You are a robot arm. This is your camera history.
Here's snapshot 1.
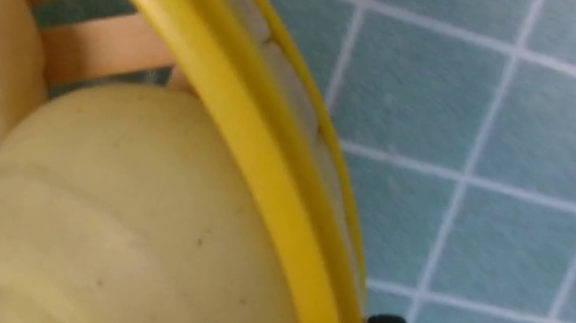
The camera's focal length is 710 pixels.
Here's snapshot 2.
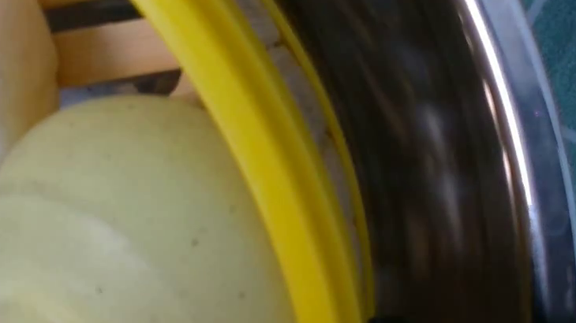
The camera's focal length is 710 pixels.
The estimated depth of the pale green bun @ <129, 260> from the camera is 96 mm.
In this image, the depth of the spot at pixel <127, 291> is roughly 96 mm.
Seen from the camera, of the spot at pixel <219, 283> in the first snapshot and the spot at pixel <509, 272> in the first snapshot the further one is the spot at pixel <509, 272> in the first snapshot.
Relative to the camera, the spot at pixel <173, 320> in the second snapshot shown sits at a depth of 96 mm.
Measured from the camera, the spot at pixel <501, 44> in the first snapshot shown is 206 mm away.
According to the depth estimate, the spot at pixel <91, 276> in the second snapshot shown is 97 mm from the camera.
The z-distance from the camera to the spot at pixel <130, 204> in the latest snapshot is 97 mm.
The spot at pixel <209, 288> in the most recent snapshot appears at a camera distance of 96 mm.
